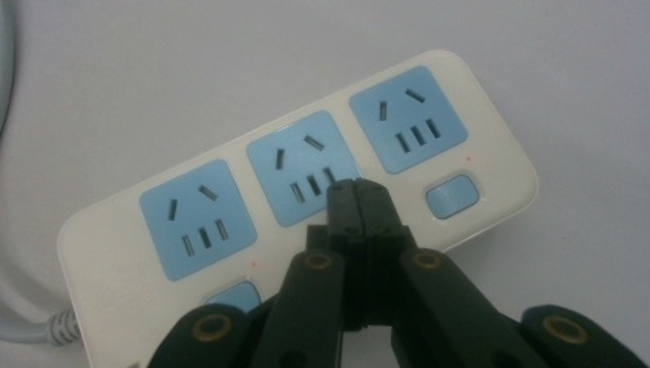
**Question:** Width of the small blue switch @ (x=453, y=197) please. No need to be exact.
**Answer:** Close to 1 centimetre.

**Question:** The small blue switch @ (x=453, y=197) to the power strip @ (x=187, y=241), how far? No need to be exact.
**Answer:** Best guess: 9 centimetres.

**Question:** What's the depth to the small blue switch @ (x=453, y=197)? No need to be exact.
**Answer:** That's 12 centimetres.

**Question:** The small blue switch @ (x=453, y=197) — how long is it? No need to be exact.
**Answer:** Estimated 2 centimetres.

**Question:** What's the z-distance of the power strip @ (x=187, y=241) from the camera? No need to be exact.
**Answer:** 11 centimetres from the camera.

